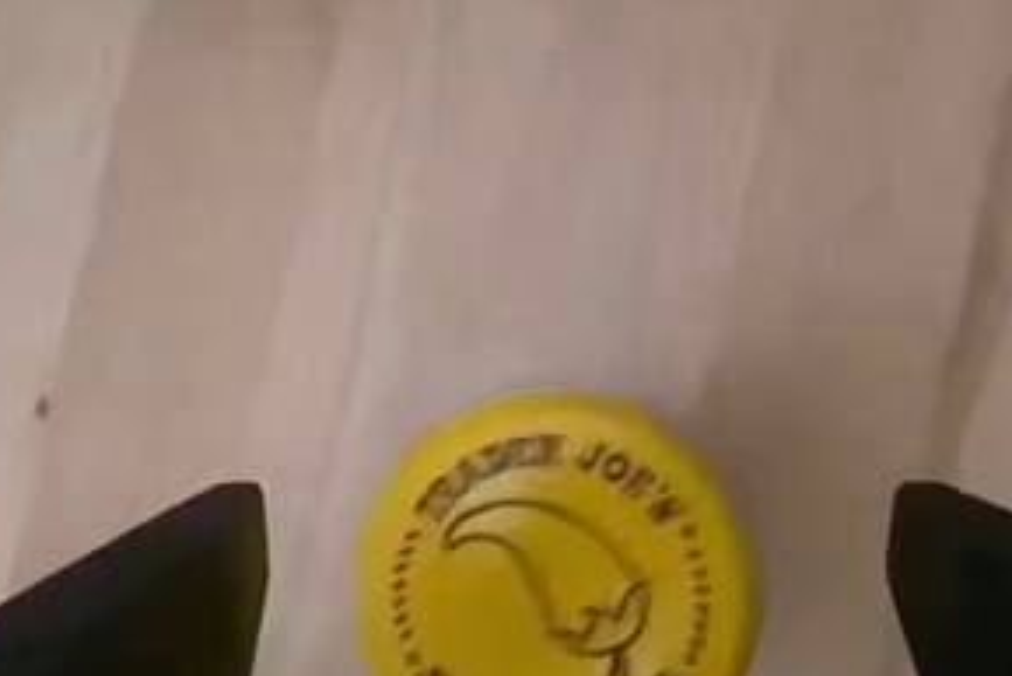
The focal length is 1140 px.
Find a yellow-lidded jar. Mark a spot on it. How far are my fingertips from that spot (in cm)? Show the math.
Where the fingertips would meet: at (569, 548), depth ≈ 11.0 cm
Yellow-lidded jar: at (558, 583), depth ≈ 13.2 cm
Forward = object depth − fingertip depth = 13.2 − 11.0 = 2.2 cm
Right of the fingertips ≈ 0.1 cm
Down from the fingertips ≈ 0.8 cm
Distance = √(forward² + right² + down²) = √(2.2² + 0.1² + 0.8²) = 2.3 cm
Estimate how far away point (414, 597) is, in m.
0.134
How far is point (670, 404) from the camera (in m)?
0.237
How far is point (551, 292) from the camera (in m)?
0.241
